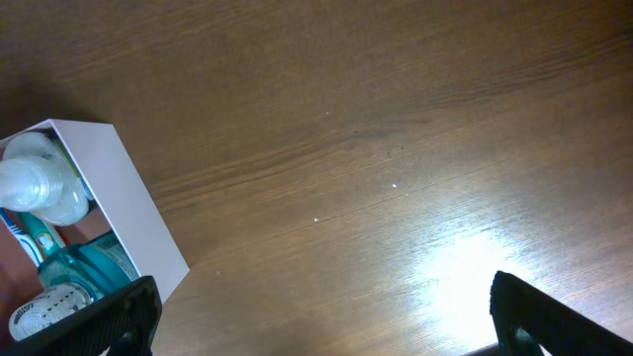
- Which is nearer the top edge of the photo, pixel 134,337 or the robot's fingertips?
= the robot's fingertips
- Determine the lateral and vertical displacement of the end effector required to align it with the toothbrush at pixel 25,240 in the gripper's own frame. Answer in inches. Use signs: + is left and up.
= 12.4, -5.3
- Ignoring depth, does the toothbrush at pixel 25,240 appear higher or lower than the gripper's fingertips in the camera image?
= higher
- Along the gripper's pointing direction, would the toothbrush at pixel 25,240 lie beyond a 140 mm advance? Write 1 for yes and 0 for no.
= 1
